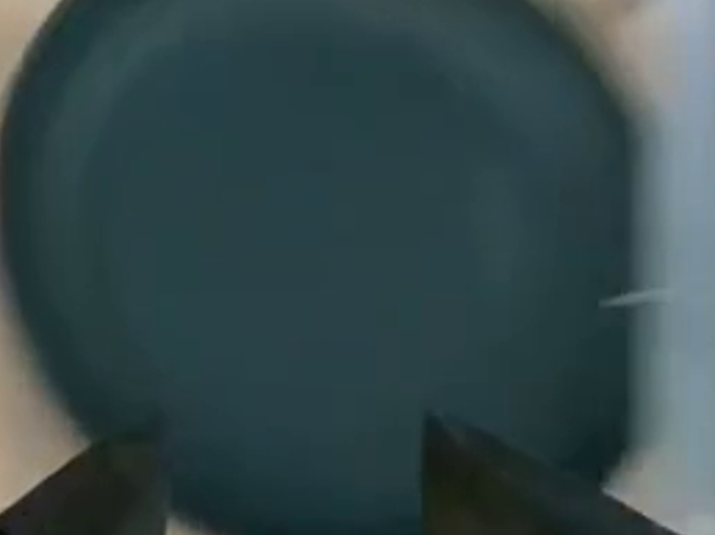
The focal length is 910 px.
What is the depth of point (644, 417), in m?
0.26
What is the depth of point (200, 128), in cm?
26.3
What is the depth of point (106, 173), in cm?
25.3
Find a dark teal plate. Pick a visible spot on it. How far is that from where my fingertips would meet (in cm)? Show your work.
Where the fingertips would meet: at (327, 454), depth ≈ 10.9 cm
Dark teal plate: at (314, 162), depth ≈ 27.1 cm
Ahead = object depth − fingertip depth = 27.1 − 10.9 = 16.2 cm
Right of the fingertips ≈ 1.2 cm
Down from the fingertips ≈ -6.0 cm
Total distance = √(ahead² + right² + down²) = √(16.2² + 1.2² + (-6.0)²) = 17.3 cm
